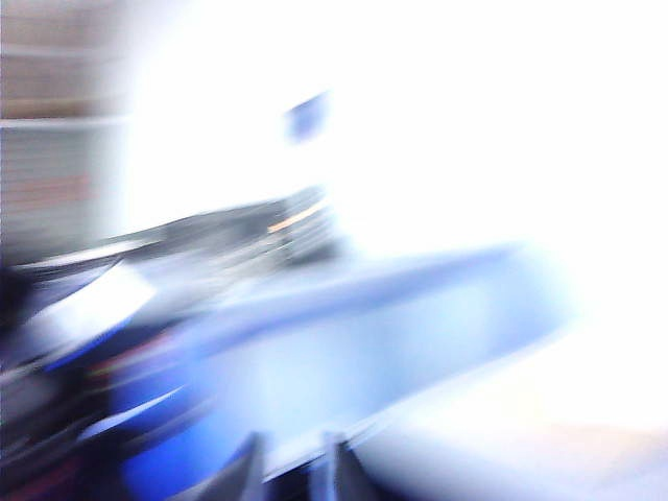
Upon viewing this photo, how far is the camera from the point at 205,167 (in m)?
1.94

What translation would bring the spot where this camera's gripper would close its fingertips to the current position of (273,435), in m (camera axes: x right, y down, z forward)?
(-0.062, 0.163, 0.414)

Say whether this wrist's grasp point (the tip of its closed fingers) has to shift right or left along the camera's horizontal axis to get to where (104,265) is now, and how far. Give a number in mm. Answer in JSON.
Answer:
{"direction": "left", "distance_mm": 102}

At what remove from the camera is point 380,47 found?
43.57 inches

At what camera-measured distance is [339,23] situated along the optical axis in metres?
1.22

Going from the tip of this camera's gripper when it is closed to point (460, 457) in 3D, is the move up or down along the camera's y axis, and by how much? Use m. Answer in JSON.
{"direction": "down", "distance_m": 0.095}

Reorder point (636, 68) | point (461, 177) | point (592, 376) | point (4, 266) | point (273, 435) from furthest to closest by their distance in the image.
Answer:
point (461, 177) > point (636, 68) > point (273, 435) > point (592, 376) > point (4, 266)

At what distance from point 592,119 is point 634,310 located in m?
0.30

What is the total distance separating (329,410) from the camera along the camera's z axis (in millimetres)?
558

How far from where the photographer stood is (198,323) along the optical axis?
450mm

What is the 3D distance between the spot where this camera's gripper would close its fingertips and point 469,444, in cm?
25.7

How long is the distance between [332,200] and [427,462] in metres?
1.05

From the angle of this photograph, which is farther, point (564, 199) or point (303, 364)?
point (564, 199)

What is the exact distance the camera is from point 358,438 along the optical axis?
1.137ft

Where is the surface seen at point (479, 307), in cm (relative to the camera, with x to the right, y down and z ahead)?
(21.5, 9.0, 73.3)

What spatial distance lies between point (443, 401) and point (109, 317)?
10.60 inches

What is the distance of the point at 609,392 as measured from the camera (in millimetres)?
359

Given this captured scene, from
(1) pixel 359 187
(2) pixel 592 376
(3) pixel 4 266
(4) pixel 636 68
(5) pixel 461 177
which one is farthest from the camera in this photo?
(1) pixel 359 187

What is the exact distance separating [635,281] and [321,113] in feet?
2.87

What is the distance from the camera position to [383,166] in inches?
44.89

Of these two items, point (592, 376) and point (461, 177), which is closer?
point (592, 376)

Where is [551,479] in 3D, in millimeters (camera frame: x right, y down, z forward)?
(119, 130, 269)

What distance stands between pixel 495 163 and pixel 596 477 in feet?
2.34

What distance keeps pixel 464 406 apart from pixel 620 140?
1.841 ft

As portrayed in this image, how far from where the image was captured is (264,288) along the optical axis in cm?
50.4

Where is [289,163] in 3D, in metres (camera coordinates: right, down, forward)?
(-0.156, -0.265, 1.466)

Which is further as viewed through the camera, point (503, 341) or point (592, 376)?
point (503, 341)
